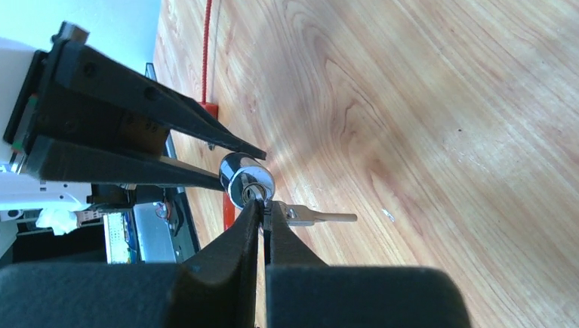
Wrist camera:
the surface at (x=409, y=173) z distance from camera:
176 millimetres
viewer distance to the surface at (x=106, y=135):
187 millimetres
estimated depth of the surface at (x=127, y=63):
728 millimetres
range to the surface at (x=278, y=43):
275 millimetres
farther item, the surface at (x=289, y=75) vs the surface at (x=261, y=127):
the surface at (x=261, y=127)
